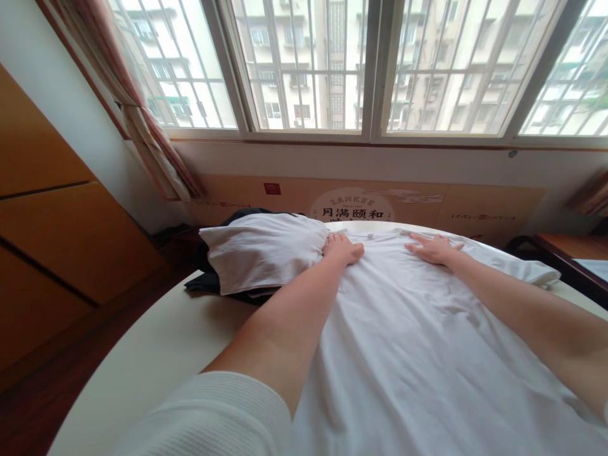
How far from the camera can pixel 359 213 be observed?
137.1 cm

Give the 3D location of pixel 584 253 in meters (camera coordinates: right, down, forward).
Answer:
(1.307, 0.162, 0.686)

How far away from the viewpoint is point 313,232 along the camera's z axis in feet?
1.52

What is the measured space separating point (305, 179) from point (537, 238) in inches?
58.97

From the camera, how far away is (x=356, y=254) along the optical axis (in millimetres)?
457

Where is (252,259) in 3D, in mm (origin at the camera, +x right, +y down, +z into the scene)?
(-81, 71, 364)

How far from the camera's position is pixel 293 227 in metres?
0.43

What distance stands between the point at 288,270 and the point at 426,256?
1.009 feet

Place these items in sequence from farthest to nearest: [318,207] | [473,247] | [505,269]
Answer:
[318,207] > [473,247] > [505,269]

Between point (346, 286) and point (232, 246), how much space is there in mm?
230

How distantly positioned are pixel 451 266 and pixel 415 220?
1046 mm

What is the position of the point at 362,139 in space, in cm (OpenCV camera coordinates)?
(32.7, -65.7, 109.6)

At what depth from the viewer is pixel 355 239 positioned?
0.56 metres

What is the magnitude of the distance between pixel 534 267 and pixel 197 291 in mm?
690

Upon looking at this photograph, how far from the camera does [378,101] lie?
0.98 m

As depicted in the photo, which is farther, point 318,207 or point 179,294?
point 318,207

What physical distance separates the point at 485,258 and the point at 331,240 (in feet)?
1.25

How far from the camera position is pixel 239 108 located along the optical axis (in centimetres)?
121.5

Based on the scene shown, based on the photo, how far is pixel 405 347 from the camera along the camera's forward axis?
0.25 metres

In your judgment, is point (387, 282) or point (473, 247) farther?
point (473, 247)

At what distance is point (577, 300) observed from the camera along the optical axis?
26.5 cm

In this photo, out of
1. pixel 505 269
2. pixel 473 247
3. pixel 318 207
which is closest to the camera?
pixel 505 269
